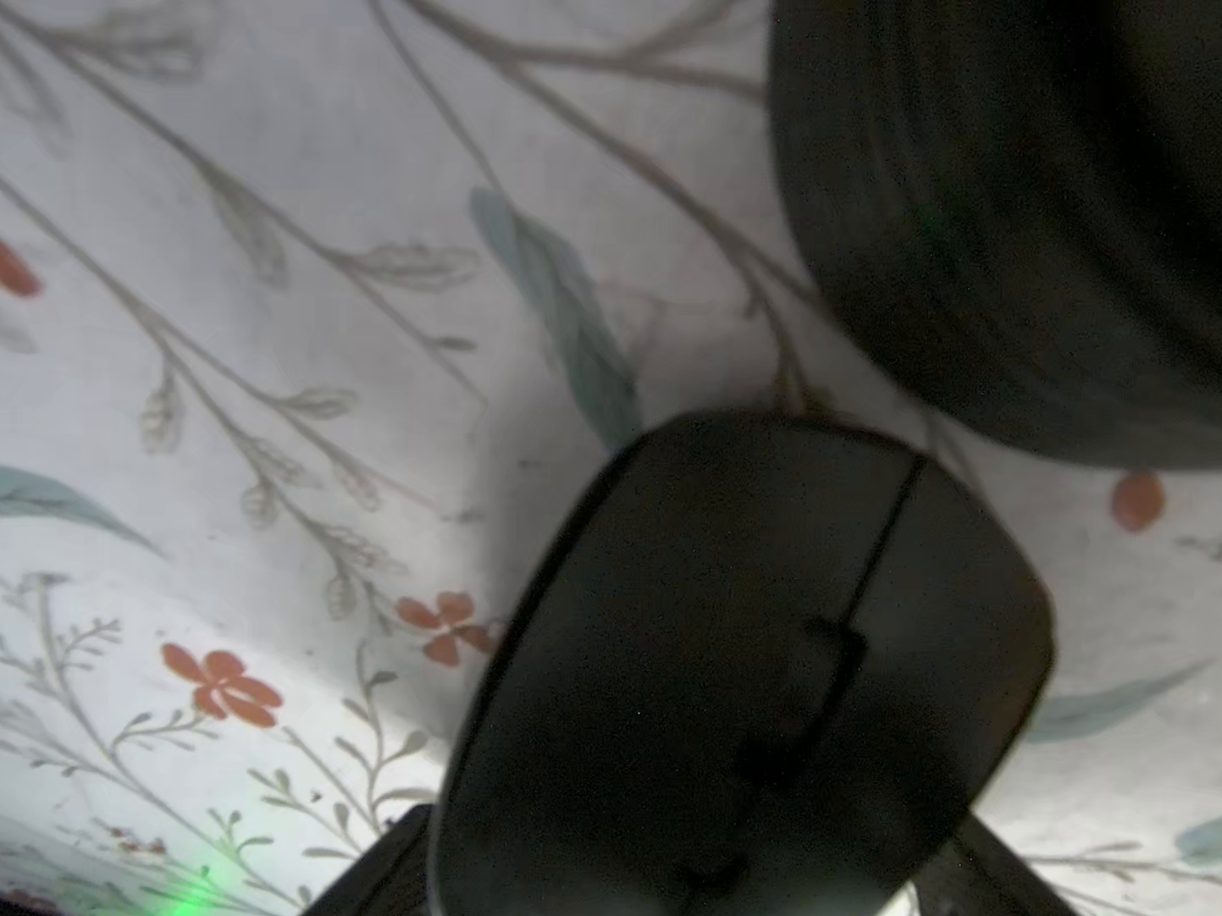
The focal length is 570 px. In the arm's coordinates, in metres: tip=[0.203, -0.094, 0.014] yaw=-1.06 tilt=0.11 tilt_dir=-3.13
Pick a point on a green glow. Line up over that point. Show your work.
Green glow: at (182, 913)
Where the gripper would land: (678, 798)
Gap right in the picture ≈ -0.125 m
Gap up in the picture ≈ -0.061 m
Picture right, in the arm's axes = (cos(yaw), sin(yaw)) = (cos(-1.06), sin(-1.06)) = (0.489, -0.872)
Picture up, in the arm's axes = (-sin(yaw), cos(yaw)) = (0.872, 0.489)
Move = gap right × picture right + gap up × picture up = -0.125 × (0.489, -0.872) + (-0.061) × (0.872, 0.489) = (-0.114, 0.079) m
Goal = tip + move = (0.203, -0.094) + (-0.114, 0.079) = (0.089, -0.015) m
Distance to move = √((-0.114)² + 0.079²) = 0.139 m
Lined up to begin with (within 0.02 m)? 0.139 ≥ 0.02, so no
